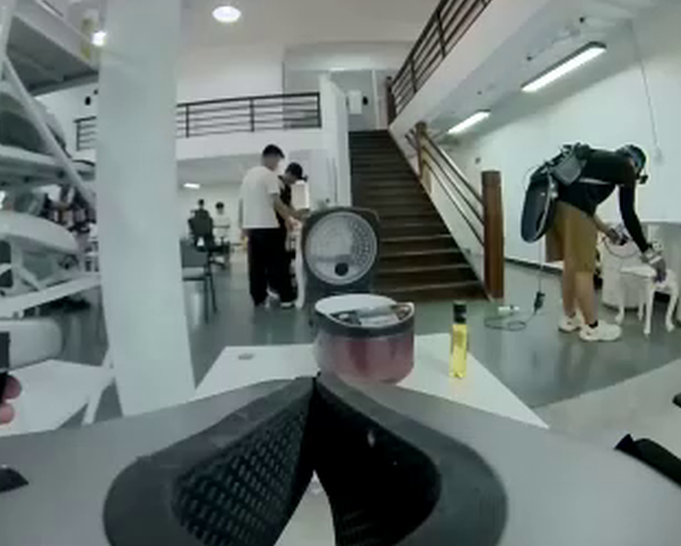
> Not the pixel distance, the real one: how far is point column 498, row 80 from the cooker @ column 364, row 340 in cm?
Straight line: 411 cm.
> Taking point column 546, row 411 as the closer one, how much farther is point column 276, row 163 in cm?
Estimated 180 cm.
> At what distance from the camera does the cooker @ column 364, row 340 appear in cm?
The cooker @ column 364, row 340 sits about 75 cm away.
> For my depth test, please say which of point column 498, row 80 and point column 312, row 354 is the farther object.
Farther: point column 498, row 80
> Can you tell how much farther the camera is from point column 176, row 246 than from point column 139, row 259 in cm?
Approximately 22 cm.
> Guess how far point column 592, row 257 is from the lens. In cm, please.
Approximately 190 cm.
